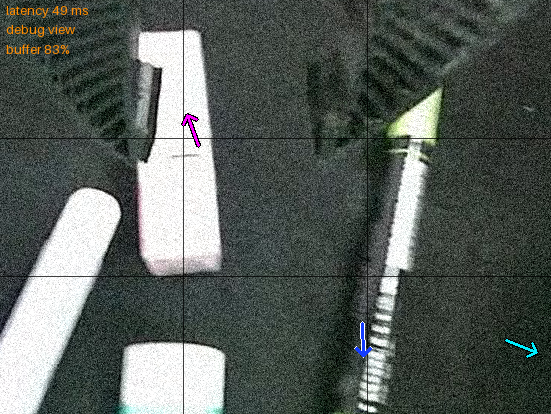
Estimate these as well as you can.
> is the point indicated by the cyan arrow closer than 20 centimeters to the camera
yes
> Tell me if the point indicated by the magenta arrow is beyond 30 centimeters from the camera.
no
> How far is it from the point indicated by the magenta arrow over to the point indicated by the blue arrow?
6.9 centimeters
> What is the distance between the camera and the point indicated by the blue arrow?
15.4 centimeters
